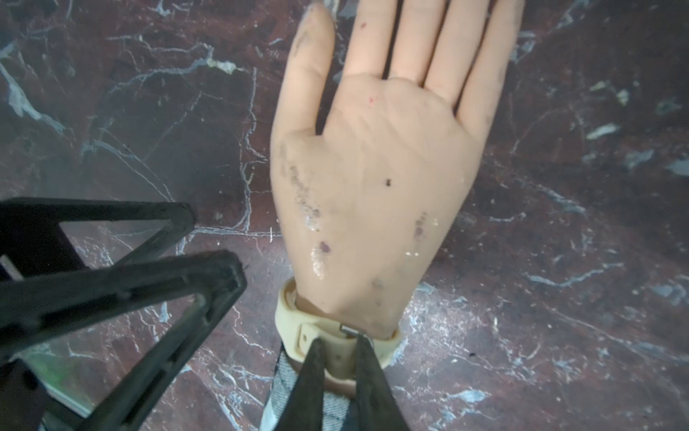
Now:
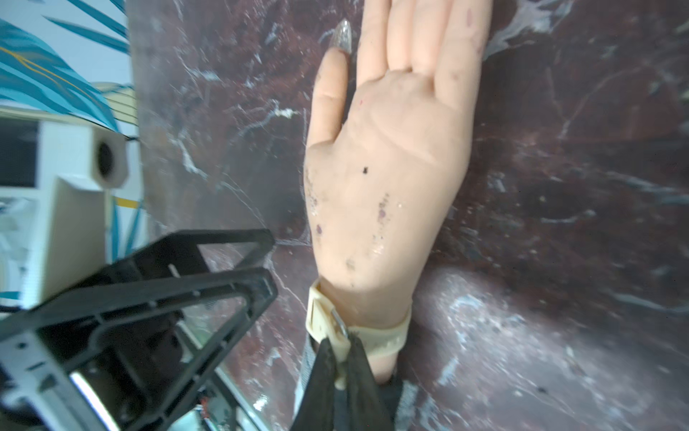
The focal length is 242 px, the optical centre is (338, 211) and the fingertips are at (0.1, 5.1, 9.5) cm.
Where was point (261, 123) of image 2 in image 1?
[180, 71]
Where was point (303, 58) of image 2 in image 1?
[258, 3]
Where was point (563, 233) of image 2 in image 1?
[503, 230]
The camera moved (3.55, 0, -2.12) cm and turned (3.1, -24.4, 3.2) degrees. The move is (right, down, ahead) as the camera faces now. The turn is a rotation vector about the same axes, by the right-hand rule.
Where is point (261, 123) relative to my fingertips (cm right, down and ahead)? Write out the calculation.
In image 1: (180, 71)
Lens distortion: small
With the camera's turn undone = (180, 71) rotated by (-3.1, 24.4, -3.2) degrees = (297, 113)
Disparity in x = 297 − 261 = 36 px
Pixels from centre = 297 − 338 = -41 px
Depth = (focal length × move right − pixels from centre × move ahead) ÷ disparity = (242 × 3.55 − (-41) × (-2.12)) ÷ 36 = (859.1 − 86.92) ÷ 36 = 772.18 ÷ 36 = 21.4 cm
Right of the camera ≈ -6.9 cm
Down from the camera ≈ -7.3 cm
Offset = (right, down, depth) − fingertips = (-6.9, -7.3, 21.4) − (0.1, 5.1, 9.5) = (-7.0, -12.4, 11.9) cm
Between the fingers? no
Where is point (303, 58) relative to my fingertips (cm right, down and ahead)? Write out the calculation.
In image 1: (258, 3)
Lens distortion: small
With the camera's turn undone = (258, 3) rotated by (-3.1, 24.4, -3.2) degrees = (355, 36)
Disparity in x = 355 − 303 = 52 px
Pixels from centre = 355 − 338 = 17 px
Depth = (focal length × move right − pixels from centre × move ahead) ÷ disparity = (242 × 3.55 − 17 × (-2.12)) ÷ 52 = (859.1 − (-36.04)) ÷ 52 = 895.14 ÷ 52 = 17.2 cm
Right of the camera ≈ -2.5 cm
Down from the camera ≈ -10.2 cm
Offset = (right, down, depth) − fingertips = (-2.5, -10.2, 17.2) − (0.1, 5.1, 9.5) = (-2.6, -15.3, 7.7) cm
Between the fingers? no
